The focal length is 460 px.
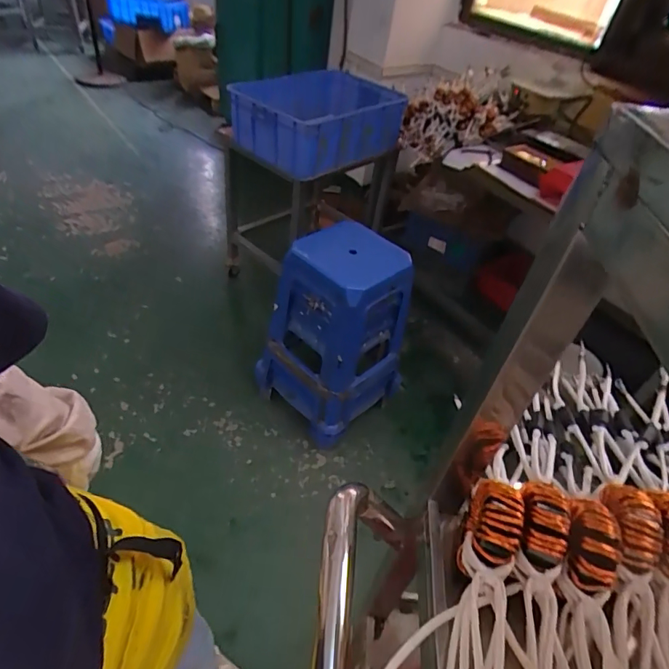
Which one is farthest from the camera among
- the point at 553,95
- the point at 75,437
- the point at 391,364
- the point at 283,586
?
the point at 553,95

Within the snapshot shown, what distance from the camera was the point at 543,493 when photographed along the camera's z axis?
44.5 cm

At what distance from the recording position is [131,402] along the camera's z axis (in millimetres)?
1717

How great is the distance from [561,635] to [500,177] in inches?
62.72

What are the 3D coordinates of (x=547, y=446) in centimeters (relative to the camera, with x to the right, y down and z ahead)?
(25.0, 13.1, 53.4)

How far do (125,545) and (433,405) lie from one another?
1407mm

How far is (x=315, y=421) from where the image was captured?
1.565 metres

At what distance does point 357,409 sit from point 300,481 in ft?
1.047

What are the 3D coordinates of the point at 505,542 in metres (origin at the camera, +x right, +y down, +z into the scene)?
(0.154, 0.187, 0.410)

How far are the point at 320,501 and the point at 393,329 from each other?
0.622 m

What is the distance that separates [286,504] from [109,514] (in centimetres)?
105.0

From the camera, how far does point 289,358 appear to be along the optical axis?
1541mm

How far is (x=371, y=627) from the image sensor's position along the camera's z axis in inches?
29.73

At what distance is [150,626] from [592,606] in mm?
469

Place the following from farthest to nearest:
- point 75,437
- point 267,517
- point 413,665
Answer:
point 267,517
point 413,665
point 75,437

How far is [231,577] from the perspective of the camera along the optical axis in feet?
4.230

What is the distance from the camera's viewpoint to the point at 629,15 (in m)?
1.397

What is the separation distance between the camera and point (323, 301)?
1394 mm

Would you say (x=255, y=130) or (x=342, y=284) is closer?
(x=342, y=284)

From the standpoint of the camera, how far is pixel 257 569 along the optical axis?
1311 mm

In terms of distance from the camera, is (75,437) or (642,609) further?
(75,437)

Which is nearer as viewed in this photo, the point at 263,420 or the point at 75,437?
the point at 75,437

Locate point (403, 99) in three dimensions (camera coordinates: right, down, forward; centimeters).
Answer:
(26.3, -89.7, 174.8)
